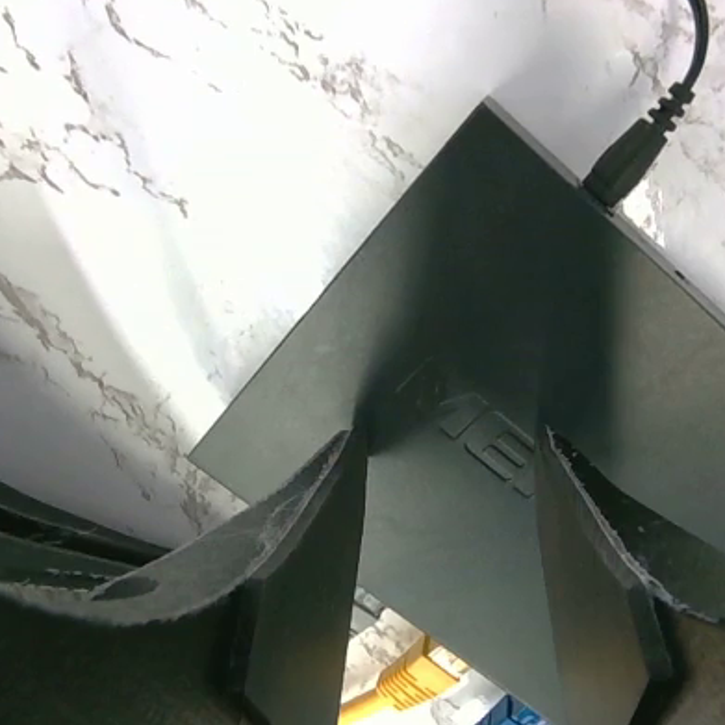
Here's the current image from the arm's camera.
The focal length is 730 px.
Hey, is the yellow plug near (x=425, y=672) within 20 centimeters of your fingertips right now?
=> yes
